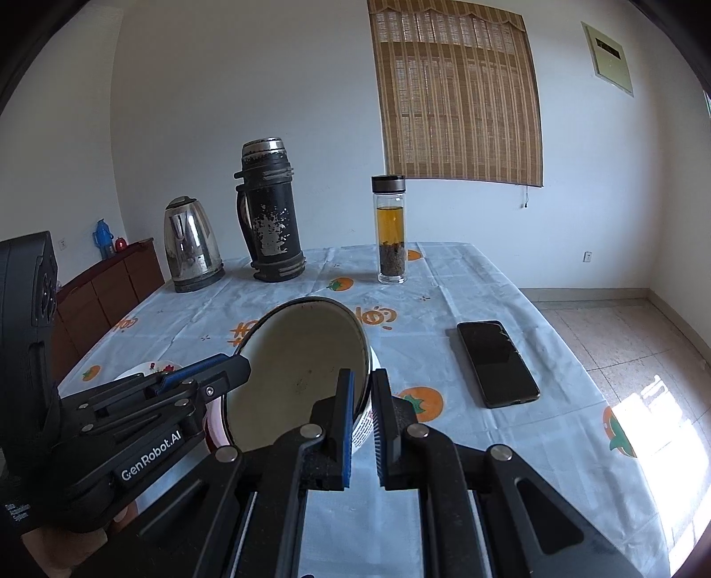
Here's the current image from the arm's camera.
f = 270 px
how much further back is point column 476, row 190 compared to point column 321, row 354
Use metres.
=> 1.5
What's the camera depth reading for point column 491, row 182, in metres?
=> 1.6
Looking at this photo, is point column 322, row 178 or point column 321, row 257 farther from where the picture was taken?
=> point column 322, row 178
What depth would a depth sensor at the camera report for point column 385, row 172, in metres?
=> 1.7
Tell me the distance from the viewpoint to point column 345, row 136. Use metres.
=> 1.5
